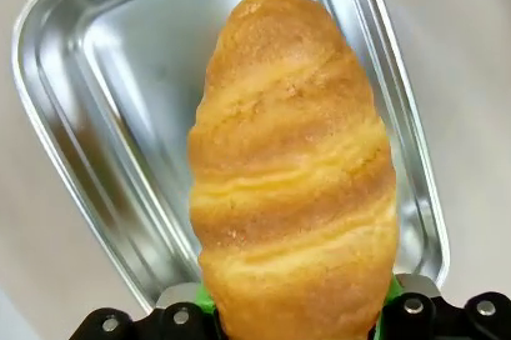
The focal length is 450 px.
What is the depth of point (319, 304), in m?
0.102
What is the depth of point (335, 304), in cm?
10.2
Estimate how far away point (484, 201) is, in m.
0.243
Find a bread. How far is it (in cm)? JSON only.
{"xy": [295, 189], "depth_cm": 10.1}
